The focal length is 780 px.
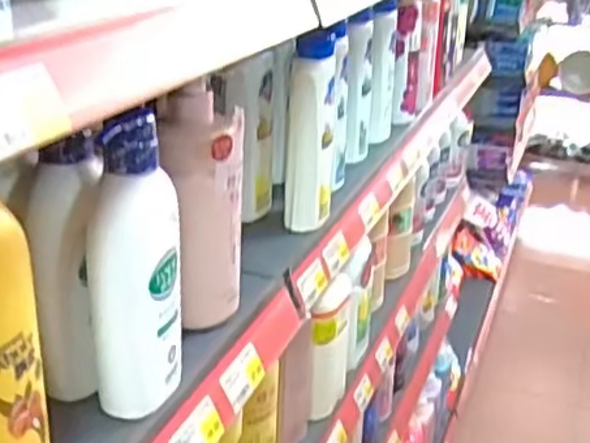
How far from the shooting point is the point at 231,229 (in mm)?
630

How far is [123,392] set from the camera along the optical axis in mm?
524

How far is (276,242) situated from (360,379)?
0.395 m

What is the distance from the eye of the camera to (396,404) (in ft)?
5.314

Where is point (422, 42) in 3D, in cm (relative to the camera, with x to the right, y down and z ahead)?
(19.9, -27.9, 122.1)

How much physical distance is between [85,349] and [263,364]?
0.597ft

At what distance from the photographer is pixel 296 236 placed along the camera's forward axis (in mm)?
834

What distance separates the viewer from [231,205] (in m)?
0.620

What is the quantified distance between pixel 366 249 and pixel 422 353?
2.370 ft

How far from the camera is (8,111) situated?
11.93 inches

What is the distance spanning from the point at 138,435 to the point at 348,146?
0.563 meters

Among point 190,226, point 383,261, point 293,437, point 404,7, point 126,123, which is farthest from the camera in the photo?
point 383,261

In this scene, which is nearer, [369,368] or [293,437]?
[293,437]

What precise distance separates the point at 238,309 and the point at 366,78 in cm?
46.2

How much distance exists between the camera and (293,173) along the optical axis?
0.825 metres

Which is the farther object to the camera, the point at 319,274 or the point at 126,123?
the point at 319,274

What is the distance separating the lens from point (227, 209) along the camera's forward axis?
2.030 ft

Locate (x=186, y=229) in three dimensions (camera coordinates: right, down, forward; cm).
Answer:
(-8.3, 0.7, 60.0)

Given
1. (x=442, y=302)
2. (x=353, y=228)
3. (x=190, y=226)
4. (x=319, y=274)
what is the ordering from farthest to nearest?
(x=442, y=302) > (x=353, y=228) > (x=319, y=274) > (x=190, y=226)

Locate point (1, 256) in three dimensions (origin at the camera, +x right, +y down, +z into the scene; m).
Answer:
(-0.145, 0.017, 0.385)

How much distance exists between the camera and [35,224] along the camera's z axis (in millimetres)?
493

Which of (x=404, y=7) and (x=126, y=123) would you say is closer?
(x=126, y=123)

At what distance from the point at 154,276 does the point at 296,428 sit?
538 millimetres
